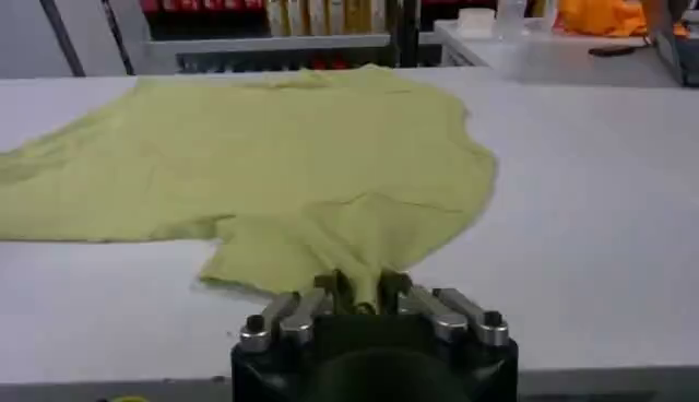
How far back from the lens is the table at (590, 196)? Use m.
0.323 metres

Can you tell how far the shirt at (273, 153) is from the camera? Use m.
0.391 metres

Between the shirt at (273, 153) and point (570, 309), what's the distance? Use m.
0.304 metres

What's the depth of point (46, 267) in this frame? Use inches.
10.4 inches

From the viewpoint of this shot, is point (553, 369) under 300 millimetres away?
Yes

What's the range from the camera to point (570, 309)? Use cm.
22.1 centimetres

